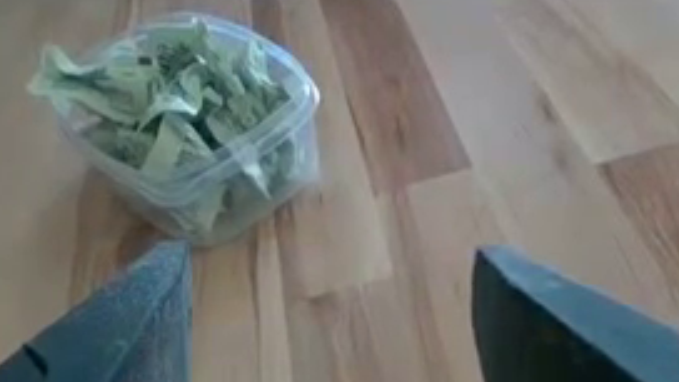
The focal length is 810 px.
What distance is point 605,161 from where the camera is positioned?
0.34 m

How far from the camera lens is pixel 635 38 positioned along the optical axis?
0.39 meters

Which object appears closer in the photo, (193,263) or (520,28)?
(193,263)

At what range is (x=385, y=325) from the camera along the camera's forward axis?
29.7 centimetres

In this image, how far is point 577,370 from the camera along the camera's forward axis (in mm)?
81

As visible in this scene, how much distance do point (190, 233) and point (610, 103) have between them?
0.629 feet

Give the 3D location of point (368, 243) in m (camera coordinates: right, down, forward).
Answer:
(0.011, 0.021, 0.331)

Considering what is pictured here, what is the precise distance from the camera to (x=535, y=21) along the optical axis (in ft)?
1.40

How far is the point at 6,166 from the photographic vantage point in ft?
1.45

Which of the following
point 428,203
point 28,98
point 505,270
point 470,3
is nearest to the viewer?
point 505,270

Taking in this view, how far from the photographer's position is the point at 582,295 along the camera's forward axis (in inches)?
3.61

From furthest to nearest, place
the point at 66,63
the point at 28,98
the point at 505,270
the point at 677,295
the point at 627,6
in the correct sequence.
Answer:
the point at 28,98, the point at 627,6, the point at 66,63, the point at 677,295, the point at 505,270

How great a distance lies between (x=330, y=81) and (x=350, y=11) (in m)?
0.07

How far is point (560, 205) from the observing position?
1.060 ft

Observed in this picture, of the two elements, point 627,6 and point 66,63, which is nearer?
point 66,63

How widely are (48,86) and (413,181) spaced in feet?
0.56

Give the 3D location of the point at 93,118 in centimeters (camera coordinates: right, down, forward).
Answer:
(-11.2, -3.3, 35.8)

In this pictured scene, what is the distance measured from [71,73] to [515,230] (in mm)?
206

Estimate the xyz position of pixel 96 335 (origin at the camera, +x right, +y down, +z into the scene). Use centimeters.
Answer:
(-2.4, 1.4, 7.7)

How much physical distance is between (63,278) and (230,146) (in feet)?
0.33

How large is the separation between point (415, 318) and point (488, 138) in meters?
0.10

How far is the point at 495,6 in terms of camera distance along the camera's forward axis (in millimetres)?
447

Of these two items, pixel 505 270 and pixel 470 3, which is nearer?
pixel 505 270
